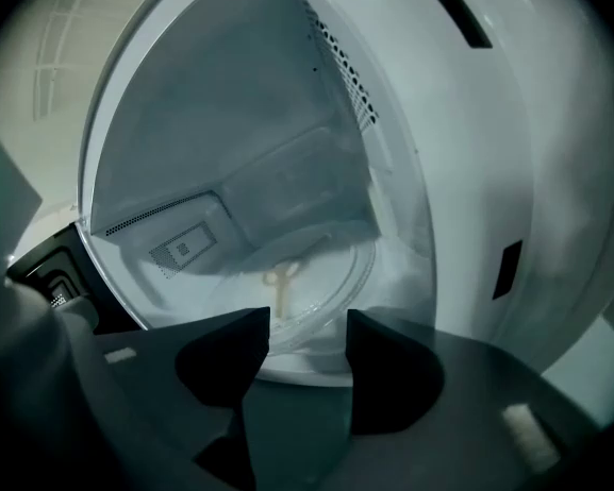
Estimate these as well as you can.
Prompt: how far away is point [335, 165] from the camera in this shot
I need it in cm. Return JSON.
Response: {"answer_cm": 27.8}

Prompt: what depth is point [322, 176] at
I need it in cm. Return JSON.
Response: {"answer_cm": 29.4}

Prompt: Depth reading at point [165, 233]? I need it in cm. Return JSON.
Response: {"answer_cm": 22.0}

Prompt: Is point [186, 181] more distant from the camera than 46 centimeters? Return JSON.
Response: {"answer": false}

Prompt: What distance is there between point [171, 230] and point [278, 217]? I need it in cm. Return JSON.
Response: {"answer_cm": 21.2}

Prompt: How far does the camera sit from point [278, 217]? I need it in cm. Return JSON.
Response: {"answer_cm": 35.0}

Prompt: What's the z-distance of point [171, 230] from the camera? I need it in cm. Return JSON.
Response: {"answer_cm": 23.3}

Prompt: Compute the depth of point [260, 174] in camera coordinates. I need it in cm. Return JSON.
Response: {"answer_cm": 30.5}

